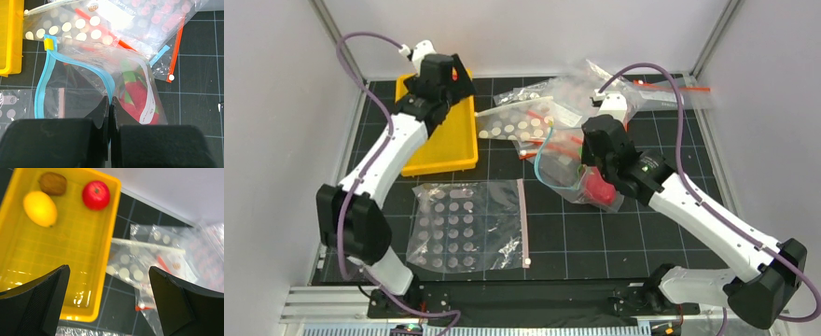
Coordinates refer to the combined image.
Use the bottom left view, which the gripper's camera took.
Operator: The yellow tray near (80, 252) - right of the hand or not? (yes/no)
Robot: No.
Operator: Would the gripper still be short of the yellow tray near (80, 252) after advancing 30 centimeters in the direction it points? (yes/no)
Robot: No.
